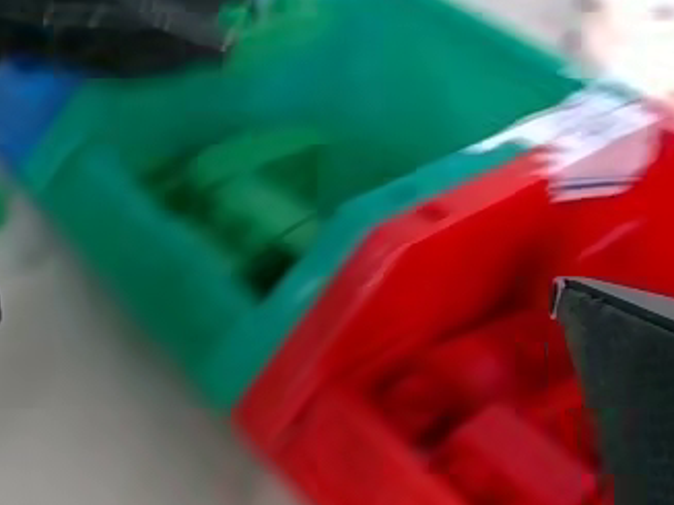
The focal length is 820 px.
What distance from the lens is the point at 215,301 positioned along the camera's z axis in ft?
0.750

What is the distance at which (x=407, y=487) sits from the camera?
200mm

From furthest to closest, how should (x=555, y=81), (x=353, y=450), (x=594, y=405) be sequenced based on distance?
(x=555, y=81)
(x=353, y=450)
(x=594, y=405)

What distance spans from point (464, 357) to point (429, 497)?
0.169ft

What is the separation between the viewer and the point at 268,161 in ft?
0.979

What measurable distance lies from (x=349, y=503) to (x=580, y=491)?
0.056 m

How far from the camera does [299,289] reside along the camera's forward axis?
0.218 meters

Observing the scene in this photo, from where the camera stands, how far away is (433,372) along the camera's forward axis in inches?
9.23

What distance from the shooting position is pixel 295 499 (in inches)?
9.14

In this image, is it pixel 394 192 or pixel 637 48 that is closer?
pixel 394 192

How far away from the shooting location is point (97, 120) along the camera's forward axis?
26.9cm

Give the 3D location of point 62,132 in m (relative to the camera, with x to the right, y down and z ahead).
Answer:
(-0.093, -0.041, 0.266)

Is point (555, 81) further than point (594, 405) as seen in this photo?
Yes

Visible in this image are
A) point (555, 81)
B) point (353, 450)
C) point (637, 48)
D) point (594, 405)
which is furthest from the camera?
point (637, 48)

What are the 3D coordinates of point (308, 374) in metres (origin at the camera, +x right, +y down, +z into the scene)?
(-0.008, 0.032, 0.213)

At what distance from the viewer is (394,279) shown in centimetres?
21.5

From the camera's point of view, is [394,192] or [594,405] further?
[394,192]

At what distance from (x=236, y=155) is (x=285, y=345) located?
103 millimetres

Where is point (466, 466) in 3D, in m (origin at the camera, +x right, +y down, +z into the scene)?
(0.032, 0.054, 0.211)

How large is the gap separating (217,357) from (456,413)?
0.068 metres

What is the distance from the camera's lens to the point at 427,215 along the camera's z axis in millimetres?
220

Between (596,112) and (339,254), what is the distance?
0.390 feet

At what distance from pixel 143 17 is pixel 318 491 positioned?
0.420 ft
